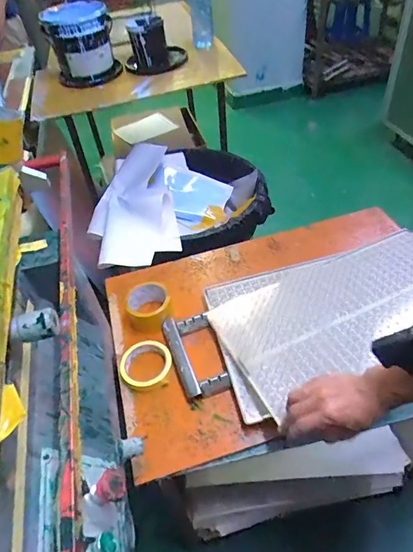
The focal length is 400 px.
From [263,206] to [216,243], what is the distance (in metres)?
0.212

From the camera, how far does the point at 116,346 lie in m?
0.810

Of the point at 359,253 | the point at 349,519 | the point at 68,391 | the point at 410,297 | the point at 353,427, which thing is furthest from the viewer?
the point at 349,519

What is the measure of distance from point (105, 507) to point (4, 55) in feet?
5.533

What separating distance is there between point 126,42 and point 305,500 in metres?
1.669

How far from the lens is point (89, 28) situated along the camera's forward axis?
1.231 m

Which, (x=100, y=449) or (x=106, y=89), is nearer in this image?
(x=100, y=449)

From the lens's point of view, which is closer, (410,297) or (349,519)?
(410,297)

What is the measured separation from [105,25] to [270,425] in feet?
4.258

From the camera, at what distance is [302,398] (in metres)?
0.551

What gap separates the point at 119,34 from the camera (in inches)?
64.38

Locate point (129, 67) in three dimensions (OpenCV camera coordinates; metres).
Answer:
(-0.260, -0.706, 1.358)

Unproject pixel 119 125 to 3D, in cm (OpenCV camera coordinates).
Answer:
(-48.5, -83.6, 223.2)

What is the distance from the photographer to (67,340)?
0.414 m

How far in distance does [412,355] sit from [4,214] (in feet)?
1.629

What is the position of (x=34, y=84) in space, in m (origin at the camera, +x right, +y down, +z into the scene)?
(-0.572, -0.638, 1.335)

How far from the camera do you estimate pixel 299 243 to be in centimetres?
95.3

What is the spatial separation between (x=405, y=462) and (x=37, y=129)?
1.549 meters

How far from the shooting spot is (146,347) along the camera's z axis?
0.774 meters

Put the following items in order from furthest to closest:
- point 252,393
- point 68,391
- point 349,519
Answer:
point 349,519 → point 252,393 → point 68,391

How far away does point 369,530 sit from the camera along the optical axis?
3.327 feet

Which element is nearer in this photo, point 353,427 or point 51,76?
point 353,427

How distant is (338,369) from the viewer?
2.168 ft
